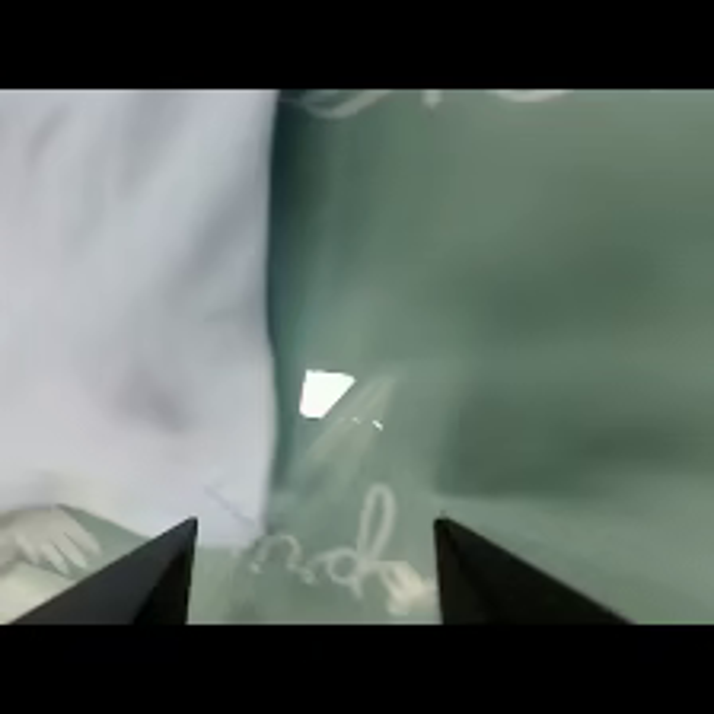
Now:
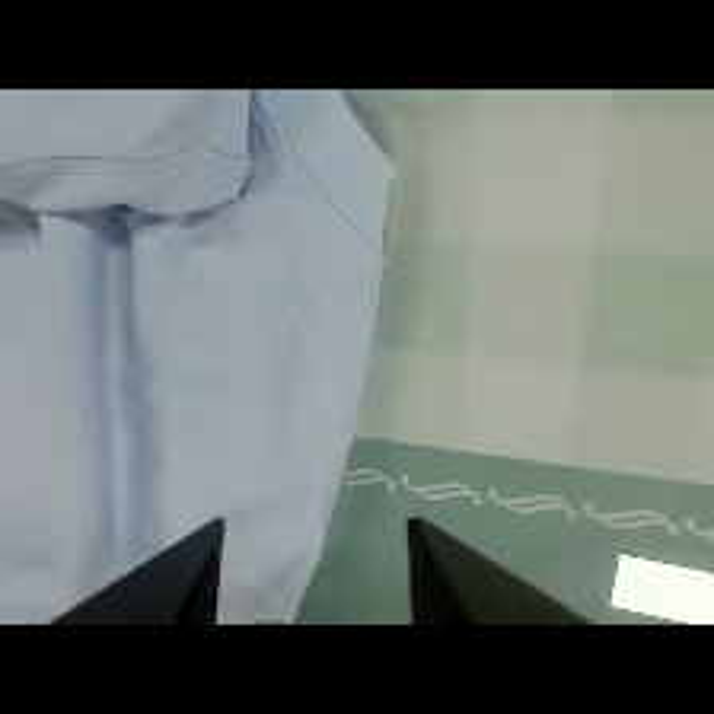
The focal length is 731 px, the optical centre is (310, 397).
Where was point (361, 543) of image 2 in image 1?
[568, 337]
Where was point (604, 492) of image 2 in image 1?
out of view
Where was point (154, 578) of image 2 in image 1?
on the gripper
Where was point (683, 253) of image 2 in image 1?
out of view
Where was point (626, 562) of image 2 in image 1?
out of view
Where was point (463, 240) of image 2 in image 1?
out of view
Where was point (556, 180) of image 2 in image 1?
out of view
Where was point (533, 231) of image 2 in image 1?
out of view
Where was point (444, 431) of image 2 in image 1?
out of view
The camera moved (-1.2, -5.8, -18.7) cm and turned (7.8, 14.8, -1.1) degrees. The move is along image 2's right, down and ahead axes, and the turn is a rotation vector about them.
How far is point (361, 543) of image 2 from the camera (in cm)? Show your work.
In image 1: (568, 337)
Lens distortion: small
Corrected for the turn = (568, 337) rotated by (-7.8, -14.8, 1.1) degrees = (369, 441)
Disparity in y = 441 - 543 = -102 px
Pixels from centre = 441 - 397 = 44 px
Depth = (focal length × move down - pixels from centre × move ahead) / disparity = (731 × (-5.8) - 44 × (-18.7)) / (-102) = (-4239.8 - (-822.8)) / (-102) = -3417 / (-102) = 33.5 cm
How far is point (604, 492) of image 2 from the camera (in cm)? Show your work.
In image 1: out of view, so can't triangulate
Depth ≈ 28.4 cm
